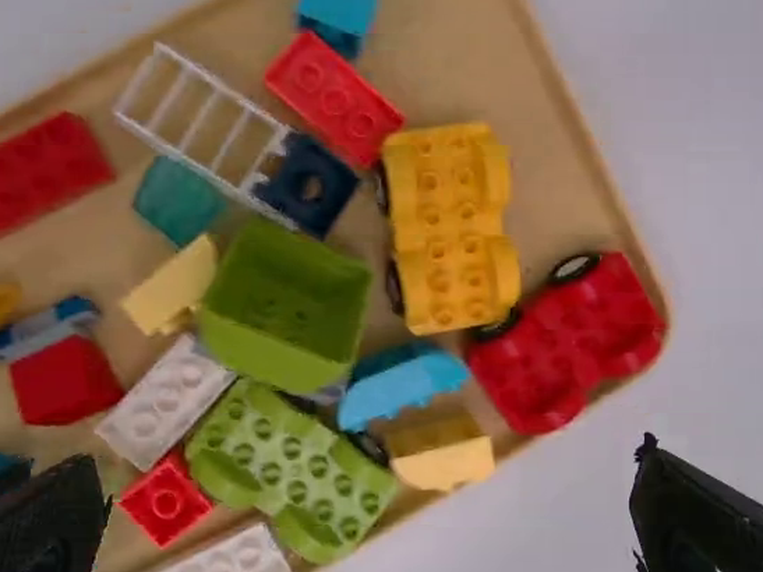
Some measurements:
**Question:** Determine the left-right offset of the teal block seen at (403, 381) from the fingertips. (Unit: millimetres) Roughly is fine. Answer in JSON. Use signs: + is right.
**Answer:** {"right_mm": 17}

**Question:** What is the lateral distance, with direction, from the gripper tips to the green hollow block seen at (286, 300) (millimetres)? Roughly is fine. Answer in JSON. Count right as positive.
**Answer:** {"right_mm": -36}

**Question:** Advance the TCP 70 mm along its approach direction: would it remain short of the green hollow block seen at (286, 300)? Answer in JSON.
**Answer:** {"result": true}

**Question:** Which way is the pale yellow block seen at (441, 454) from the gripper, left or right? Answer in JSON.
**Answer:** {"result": "right"}

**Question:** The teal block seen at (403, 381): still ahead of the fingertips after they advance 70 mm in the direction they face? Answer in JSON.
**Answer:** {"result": true}

